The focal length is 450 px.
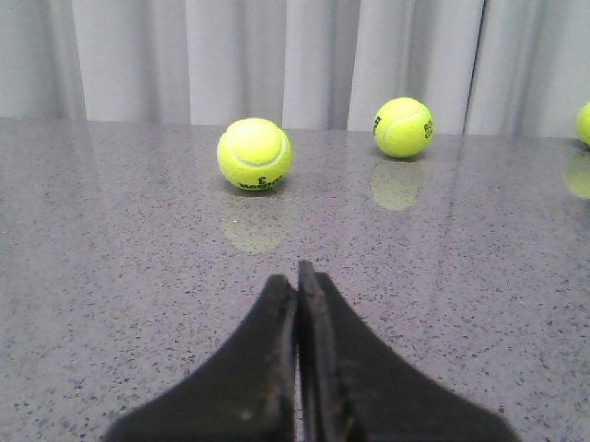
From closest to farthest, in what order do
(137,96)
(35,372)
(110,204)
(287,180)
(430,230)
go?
(35,372) < (430,230) < (110,204) < (287,180) < (137,96)

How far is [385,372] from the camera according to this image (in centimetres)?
7.3

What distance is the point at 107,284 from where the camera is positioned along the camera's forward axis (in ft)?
0.919

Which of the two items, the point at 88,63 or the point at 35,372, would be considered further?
the point at 88,63

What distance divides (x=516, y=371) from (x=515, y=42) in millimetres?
510

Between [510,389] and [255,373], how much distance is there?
0.181 metres

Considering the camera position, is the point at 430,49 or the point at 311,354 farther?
the point at 430,49

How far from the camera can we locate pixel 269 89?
0.650m

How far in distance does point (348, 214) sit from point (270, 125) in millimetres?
106

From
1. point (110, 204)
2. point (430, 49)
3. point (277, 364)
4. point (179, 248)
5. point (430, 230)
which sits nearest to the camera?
point (277, 364)

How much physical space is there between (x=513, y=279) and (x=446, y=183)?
0.171 meters

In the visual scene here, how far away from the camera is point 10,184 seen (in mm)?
431

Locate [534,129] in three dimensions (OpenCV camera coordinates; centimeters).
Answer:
(33.8, -10.1, 64.7)

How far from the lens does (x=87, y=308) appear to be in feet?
0.845

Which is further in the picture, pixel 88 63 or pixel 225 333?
pixel 88 63

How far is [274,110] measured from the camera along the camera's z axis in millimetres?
658

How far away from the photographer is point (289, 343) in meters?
0.091

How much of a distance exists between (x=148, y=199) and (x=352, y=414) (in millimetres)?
370

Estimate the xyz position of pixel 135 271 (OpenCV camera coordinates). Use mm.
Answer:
(-104, 46, 294)

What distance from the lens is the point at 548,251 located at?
1.070 ft

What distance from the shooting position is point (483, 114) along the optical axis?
0.630m

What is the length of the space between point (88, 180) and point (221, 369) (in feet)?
1.369

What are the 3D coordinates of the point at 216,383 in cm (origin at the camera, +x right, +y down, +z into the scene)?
(-1.2, 2.7, 6.8)
